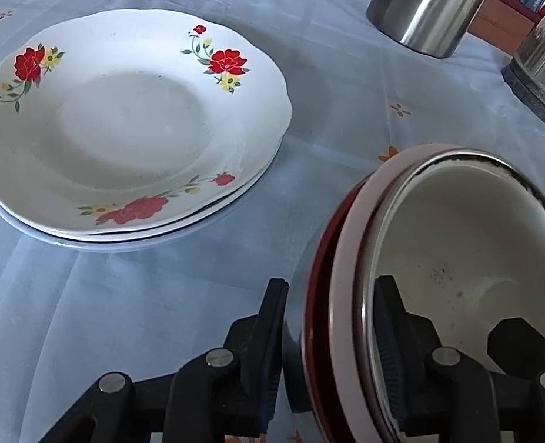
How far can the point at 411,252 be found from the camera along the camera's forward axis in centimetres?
13.2

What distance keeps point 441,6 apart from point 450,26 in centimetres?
3.1

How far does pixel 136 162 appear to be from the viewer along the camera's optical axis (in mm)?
174

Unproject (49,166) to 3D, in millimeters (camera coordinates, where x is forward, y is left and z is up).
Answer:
(155, 113, 24)

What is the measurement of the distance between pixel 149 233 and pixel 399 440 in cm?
10.5

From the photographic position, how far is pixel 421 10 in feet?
1.116

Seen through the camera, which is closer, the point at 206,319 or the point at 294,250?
the point at 206,319

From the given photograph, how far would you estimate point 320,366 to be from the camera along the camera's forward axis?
7.7 cm

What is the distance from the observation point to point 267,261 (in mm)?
177

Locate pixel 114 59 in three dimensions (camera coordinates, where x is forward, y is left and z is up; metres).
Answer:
(0.204, 0.107, 0.102)

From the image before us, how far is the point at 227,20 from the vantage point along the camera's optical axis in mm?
309

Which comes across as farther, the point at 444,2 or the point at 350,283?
the point at 444,2

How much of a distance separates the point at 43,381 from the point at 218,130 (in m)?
0.155

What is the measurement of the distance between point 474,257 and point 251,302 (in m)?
0.099

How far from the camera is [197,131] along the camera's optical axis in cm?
19.5

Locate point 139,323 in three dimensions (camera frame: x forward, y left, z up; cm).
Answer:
(14.6, 5.9, -4.5)

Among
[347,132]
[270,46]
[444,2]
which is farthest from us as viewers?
[444,2]

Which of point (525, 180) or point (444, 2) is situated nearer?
point (525, 180)

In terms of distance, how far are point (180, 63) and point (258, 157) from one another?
4.23 inches

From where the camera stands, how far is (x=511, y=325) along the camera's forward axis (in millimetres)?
103

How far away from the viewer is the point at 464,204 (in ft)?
0.391

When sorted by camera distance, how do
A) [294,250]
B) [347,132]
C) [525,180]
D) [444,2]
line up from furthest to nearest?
[444,2] > [347,132] > [294,250] > [525,180]
